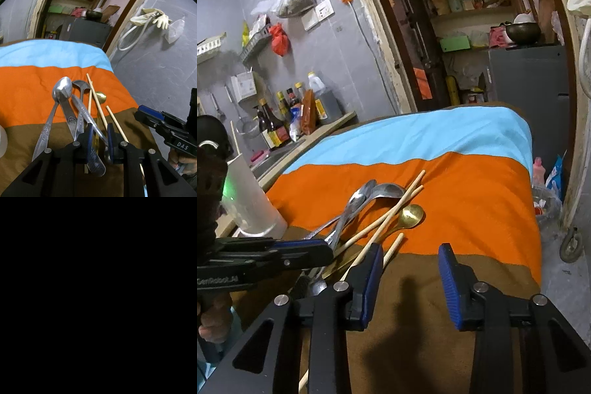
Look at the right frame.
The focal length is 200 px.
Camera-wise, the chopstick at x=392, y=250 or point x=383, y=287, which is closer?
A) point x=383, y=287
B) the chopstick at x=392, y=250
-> A
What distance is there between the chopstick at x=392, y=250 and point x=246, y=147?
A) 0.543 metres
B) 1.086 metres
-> B
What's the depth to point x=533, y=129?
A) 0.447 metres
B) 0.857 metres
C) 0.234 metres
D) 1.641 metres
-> B
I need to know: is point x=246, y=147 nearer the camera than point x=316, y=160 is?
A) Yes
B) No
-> B
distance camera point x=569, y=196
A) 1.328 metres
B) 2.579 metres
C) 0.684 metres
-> C
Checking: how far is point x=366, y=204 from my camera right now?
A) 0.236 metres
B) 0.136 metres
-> A
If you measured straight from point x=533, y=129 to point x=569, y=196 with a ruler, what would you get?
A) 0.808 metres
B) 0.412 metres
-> B
